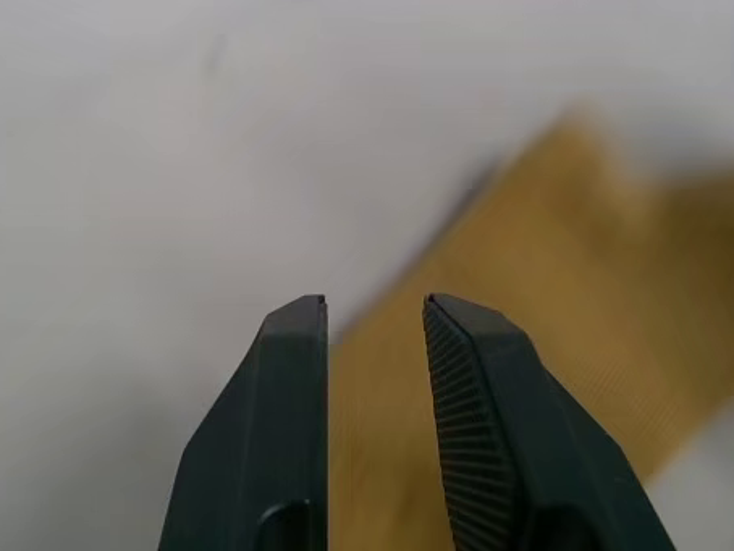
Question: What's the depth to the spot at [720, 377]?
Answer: 17.6cm

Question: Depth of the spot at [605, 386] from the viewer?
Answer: 16.7cm

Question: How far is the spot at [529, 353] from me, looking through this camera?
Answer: 7.6cm

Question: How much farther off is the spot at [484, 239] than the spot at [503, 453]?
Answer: 12.0cm

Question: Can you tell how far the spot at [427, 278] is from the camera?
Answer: 17.4cm

